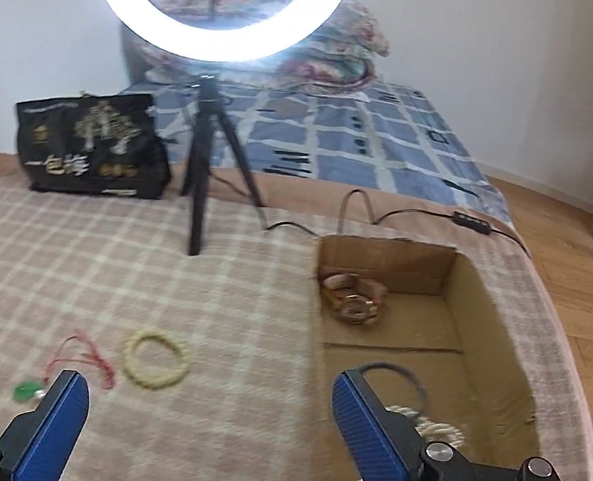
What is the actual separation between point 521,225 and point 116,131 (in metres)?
1.431

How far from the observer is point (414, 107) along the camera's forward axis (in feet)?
3.918

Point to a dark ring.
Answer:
(396,383)

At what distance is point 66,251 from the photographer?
0.390 metres

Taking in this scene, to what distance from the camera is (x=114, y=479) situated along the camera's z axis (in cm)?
20.7

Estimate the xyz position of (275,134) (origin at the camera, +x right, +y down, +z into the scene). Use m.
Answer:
(-0.039, -0.225, 0.793)

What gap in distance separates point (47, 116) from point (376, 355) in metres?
0.520

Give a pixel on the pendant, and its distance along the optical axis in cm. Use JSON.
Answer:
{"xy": [26, 392], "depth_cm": 24.2}

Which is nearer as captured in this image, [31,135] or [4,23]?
[31,135]

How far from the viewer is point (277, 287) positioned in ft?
1.296

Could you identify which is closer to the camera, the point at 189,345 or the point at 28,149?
the point at 189,345

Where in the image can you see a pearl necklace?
[436, 429]

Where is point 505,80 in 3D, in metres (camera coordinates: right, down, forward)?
(0.940, -0.692, 1.384)

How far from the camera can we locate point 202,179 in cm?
41.6

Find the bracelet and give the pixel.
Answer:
(156,352)

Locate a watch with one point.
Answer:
(355, 297)

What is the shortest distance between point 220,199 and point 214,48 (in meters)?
0.221

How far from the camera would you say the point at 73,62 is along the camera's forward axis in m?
0.770

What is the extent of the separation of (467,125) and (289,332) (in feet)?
5.065

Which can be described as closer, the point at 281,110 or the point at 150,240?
the point at 150,240

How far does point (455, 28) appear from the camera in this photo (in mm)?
1302

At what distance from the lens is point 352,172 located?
67.9cm

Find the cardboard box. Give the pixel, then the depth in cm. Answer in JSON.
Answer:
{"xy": [495, 324], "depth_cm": 31.3}
